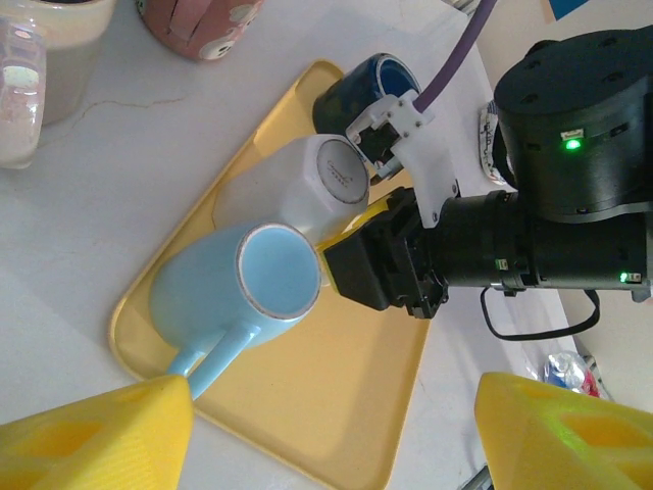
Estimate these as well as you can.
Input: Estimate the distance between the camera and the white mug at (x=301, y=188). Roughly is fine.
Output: Roughly 26 centimeters
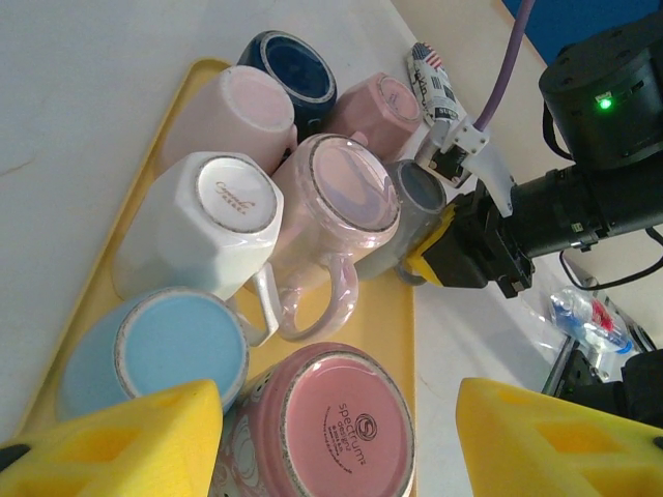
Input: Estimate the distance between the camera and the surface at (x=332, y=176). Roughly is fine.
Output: Roughly 25 centimeters
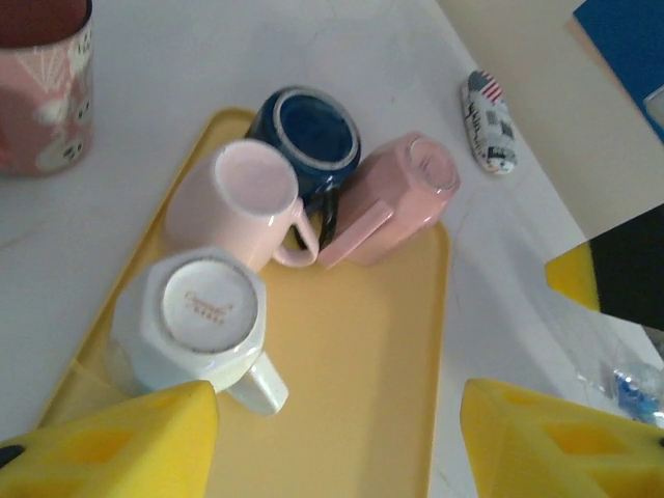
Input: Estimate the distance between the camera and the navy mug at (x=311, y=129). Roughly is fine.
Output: Roughly 31 centimeters
